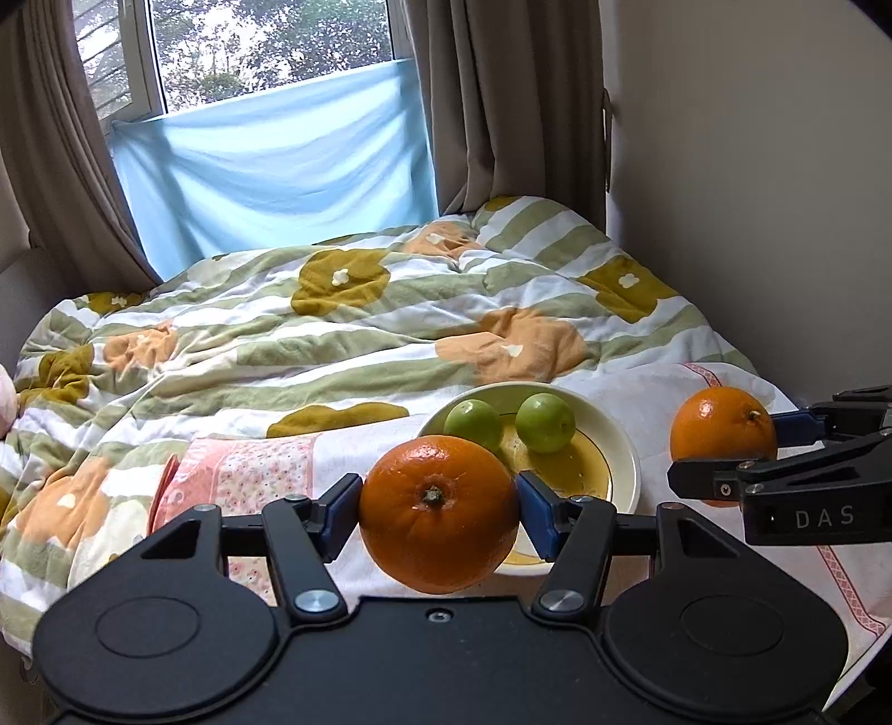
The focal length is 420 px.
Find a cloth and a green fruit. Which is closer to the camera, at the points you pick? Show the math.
Cloth: pixel (512, 74), depth ≈ 96.2 cm
Green fruit: pixel (546, 421), depth ≈ 35.1 cm
Compare the depths: 35.1 < 96.2
Answer: green fruit
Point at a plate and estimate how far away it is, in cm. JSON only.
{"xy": [602, 459], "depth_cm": 36.0}
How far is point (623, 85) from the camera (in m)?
0.98
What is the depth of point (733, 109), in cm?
63.1
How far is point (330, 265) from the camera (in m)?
1.01
